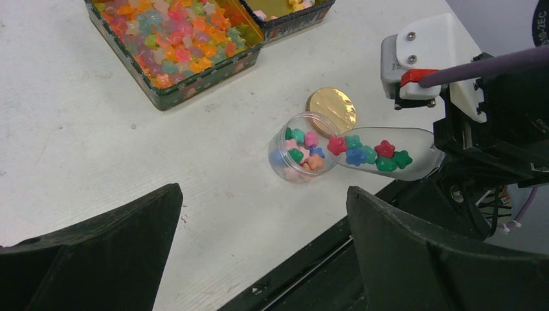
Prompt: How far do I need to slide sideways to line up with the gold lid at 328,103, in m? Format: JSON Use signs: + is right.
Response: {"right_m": 0.089}

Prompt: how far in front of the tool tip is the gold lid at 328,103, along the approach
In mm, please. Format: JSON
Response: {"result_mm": 263}

